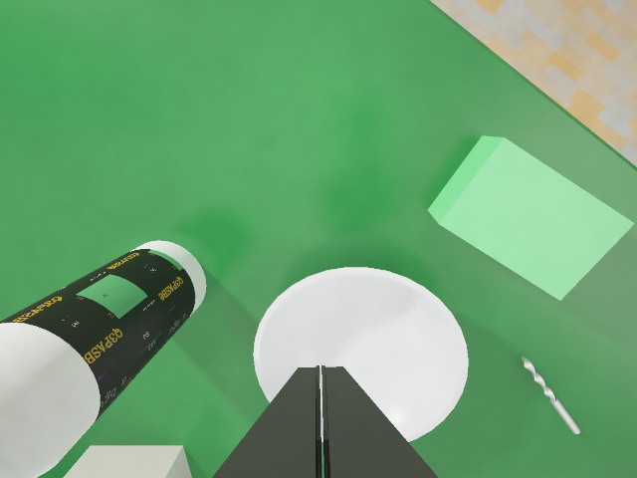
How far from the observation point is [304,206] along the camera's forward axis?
192 millimetres

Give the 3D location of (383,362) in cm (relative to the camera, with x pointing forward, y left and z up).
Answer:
(21.0, -3.8, -7.2)

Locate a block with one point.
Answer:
(528,216)

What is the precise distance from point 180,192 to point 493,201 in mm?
157

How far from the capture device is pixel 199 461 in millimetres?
256

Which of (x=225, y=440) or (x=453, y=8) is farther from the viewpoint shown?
(x=453, y=8)

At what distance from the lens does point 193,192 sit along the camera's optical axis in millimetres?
197

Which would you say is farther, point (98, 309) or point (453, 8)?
point (453, 8)

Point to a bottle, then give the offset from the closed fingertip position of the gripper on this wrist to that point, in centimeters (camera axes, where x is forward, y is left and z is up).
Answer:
(87,350), offset (0.5, 8.1, 1.1)

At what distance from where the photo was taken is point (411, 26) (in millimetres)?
162

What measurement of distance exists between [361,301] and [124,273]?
0.392 feet

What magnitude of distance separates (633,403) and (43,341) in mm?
288

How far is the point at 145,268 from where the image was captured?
17.4 centimetres

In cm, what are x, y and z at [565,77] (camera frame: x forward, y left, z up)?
(74.5, -51.1, 33.4)

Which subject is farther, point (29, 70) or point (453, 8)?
point (453, 8)

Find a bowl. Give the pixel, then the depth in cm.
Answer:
(368, 342), 20.7 cm

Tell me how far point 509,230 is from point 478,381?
10.4 cm

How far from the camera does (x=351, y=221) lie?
192 mm

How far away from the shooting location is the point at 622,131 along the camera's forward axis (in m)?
0.763

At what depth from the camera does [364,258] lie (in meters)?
0.197
